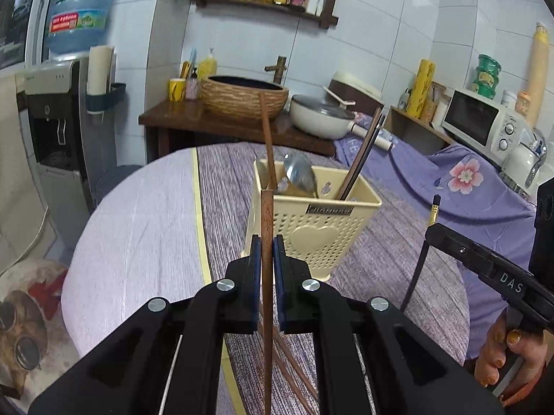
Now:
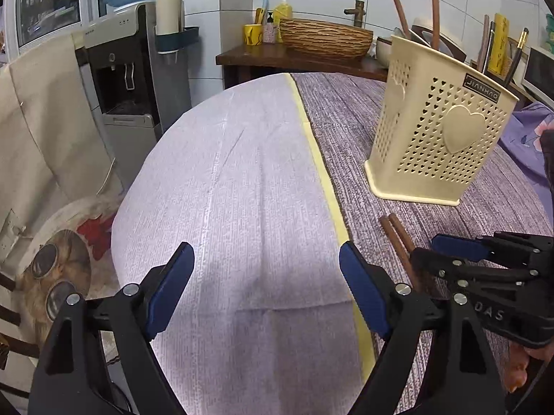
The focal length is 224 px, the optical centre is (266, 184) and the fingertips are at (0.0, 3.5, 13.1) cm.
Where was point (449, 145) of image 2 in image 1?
[300, 249]
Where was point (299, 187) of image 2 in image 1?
[186, 279]
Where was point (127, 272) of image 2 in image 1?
[78, 336]
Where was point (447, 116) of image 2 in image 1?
[292, 235]
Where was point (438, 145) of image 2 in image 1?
[290, 251]
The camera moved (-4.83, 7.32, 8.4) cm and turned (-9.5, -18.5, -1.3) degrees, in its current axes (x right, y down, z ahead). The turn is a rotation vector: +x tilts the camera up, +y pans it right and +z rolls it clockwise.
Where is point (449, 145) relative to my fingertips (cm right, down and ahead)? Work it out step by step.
Match in image 1: (300, 249)
Lens distortion: too large to triangulate
Depth: about 15.0 cm
Right of the camera: about 16.6 cm
Down from the camera: about -3.5 cm
Offset = (right, down, depth) - fingertips = (16.6, -3.5, 15.0) - (0.0, 3.5, 13.1) = (16.6, -7.0, 1.9) cm
Between the fingers? no
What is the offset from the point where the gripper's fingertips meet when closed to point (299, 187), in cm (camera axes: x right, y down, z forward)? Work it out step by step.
Match in image 1: (186, 279)
Lens distortion: too large to triangulate
Depth: about 21.7 cm
Right of the camera = (x - centre x) * depth / focal length = (299 - 266) * 21.7 / 224 = 3.2 cm
Down from the camera = (y - centre y) * depth / focal length = (187 - 184) * 21.7 / 224 = 0.3 cm
Offset = (right, down, depth) - fingertips = (3.2, 0.3, 21.7) - (0.0, 3.5, 13.1) = (3.2, -3.2, 8.6) cm
Between the fingers? no
